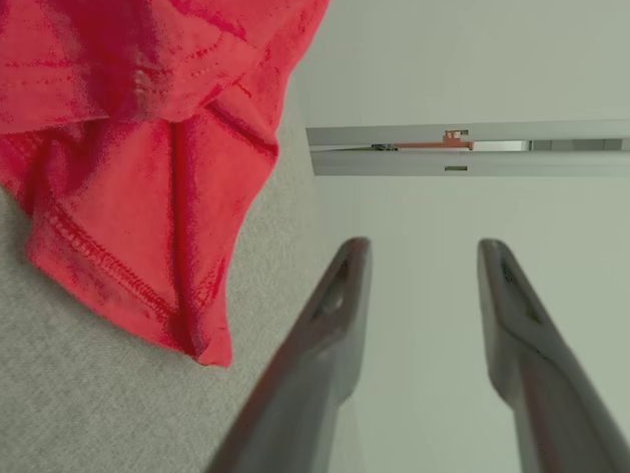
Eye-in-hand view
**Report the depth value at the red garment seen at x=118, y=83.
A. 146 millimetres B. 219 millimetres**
A.

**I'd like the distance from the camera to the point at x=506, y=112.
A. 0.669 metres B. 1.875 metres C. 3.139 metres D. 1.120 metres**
A.

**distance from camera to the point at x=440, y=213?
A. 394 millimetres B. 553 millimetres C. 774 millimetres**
C.

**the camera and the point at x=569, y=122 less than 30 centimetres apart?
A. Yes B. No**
B.

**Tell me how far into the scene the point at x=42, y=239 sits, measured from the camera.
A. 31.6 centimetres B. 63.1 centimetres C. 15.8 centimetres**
C.

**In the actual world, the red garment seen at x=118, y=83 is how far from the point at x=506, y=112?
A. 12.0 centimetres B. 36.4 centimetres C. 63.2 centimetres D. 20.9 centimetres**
C.

